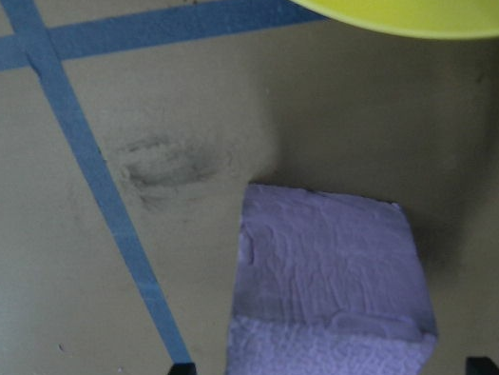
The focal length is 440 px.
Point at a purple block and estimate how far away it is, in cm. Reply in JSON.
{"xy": [326, 309], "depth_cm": 11.7}
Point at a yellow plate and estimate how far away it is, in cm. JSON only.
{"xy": [434, 6], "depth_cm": 11.2}
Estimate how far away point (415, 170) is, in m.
0.16
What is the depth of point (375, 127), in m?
0.15
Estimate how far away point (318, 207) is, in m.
0.15
